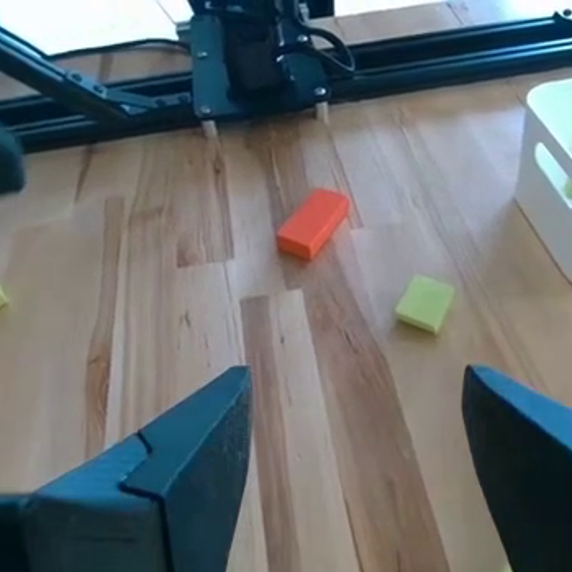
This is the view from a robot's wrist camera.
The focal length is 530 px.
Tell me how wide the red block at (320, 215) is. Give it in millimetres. 32
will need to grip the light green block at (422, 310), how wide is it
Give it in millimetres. 29
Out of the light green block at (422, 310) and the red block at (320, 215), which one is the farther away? red block
